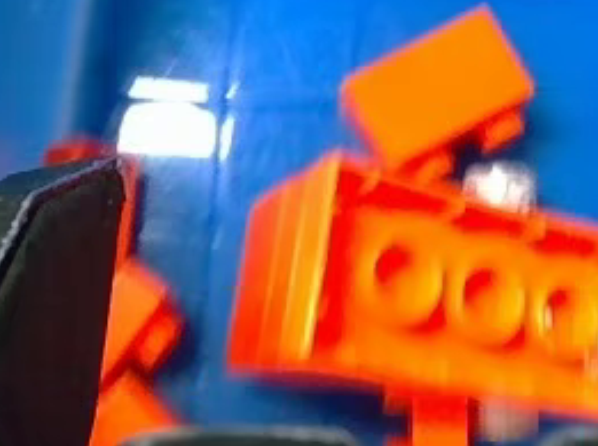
How wide must the gripper open to fit around the orange block at (454, 90)?
I'd estimate 1.9 centimeters.
Distance of the orange block at (454, 90) from the lens?
Roughly 15.5 centimeters from the viewpoint.
Tell me how long the orange block at (454, 90) is, end to end.
Looks like 3.0 centimeters.
